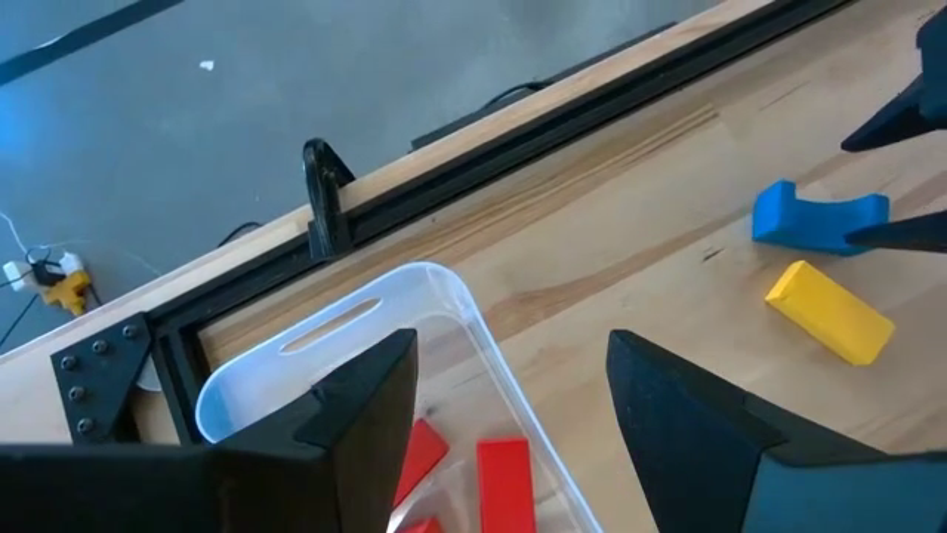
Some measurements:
Turning the picture a quarter turn clockwise, is the red block at <508, 511> then above or below the small yellow block at <810, 298>?
Above
Would the small blue block at <804, 224> survive a crop that discards the left half of the image?
Yes
Looking from the camera, on which side of the small blue block at <804, 224> would you find the red block at <508, 511>, right or left?
Left
If someone wants to set a spoon beside the small yellow block at <810, 298> on the same side as the gripper, which side, left or right, in the camera's view should they use?
Left
